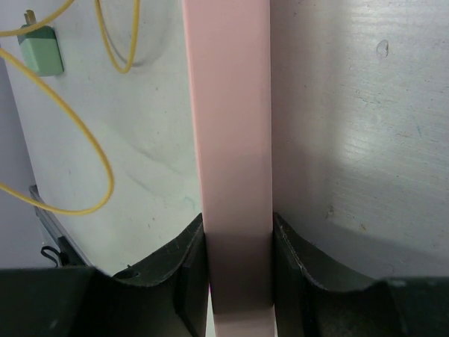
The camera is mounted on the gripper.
**Question:** To measure how far the green plug is from the gripper, holding the tape's zero end at the green plug, which way would the tape run as seen from the camera, right or left?
**Answer:** right

**Question:** Would telling the robot to swing its gripper leftward in the camera frame send it away from it or toward it, with respect to the green plug?
**Answer:** toward it

**Question:** Considering only the green plug and the pink socket strip, is the pink socket strip in the background or the foreground?
**Answer:** the foreground

